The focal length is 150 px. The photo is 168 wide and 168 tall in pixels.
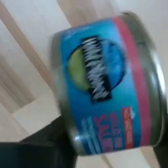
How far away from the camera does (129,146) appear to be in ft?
0.226

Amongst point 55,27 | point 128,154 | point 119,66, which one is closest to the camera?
point 119,66

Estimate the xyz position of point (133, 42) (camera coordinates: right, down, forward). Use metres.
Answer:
(0.021, -0.018, 0.062)

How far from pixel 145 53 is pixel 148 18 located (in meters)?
0.081

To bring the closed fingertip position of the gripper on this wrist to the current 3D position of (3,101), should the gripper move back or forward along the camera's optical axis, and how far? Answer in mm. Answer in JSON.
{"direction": "forward", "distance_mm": 23}

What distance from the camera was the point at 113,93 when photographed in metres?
0.060

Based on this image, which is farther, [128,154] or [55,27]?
[128,154]

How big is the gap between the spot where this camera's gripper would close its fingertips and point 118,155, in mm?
82

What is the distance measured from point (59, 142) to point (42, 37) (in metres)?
0.084

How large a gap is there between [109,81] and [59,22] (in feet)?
0.257

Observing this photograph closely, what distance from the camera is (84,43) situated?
65 mm

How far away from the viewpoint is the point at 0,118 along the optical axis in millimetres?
135

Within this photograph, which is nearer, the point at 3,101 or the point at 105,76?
the point at 105,76

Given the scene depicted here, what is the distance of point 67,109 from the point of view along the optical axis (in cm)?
6.4

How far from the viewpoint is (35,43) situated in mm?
120

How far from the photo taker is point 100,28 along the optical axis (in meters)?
0.068

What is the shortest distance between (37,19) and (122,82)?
87 millimetres

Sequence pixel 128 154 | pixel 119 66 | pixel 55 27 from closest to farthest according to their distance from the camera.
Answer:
1. pixel 119 66
2. pixel 55 27
3. pixel 128 154

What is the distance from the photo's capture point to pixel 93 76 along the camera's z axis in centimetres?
6.1

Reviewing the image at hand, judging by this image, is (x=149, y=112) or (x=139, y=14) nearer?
(x=149, y=112)

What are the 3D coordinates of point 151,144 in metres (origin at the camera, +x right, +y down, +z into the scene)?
(0.033, 0.029, 0.071)

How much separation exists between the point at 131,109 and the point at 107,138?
0.055 feet

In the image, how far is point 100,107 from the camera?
62 millimetres

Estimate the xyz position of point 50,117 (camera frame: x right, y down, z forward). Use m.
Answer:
(-0.030, 0.030, 0.140)

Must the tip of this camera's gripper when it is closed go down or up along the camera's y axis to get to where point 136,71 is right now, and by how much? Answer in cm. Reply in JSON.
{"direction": "up", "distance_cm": 2.4}

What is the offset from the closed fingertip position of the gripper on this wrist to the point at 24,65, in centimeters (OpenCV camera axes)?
(-6.8, -3.4, 1.6)

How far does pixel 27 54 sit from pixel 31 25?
2.1cm
